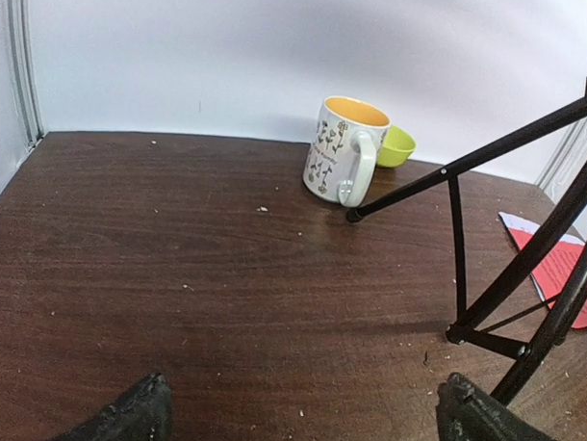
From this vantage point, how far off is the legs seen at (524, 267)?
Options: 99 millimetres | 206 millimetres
206 millimetres
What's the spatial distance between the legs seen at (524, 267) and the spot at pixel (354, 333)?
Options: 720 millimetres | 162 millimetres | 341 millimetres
162 millimetres
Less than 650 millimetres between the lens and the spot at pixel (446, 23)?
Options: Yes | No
Yes
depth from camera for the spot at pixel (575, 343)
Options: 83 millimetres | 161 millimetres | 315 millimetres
315 millimetres
